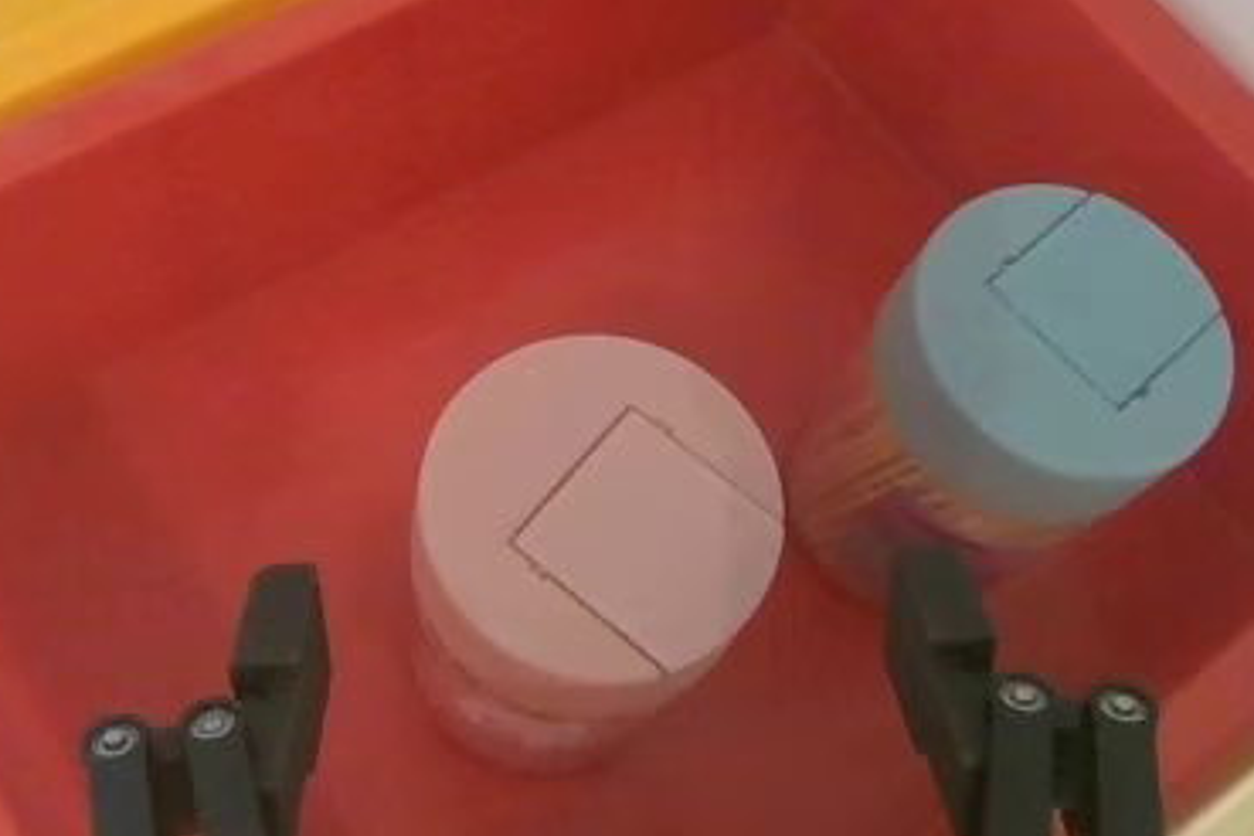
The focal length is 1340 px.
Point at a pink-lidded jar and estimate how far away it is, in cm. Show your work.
Position in the image: (596, 525)
Opposite edges: (412, 553), (779, 553)
Size in the image = 779 − 412 = 367 px
Actual size ≈ 4.8 cm
Distance = focal length × actual size ÷ size in the image = 1340 × 4.8 ÷ 367 = 17.5 cm
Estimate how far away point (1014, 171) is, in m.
0.276
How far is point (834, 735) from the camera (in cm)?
24.6
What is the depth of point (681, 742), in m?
0.244
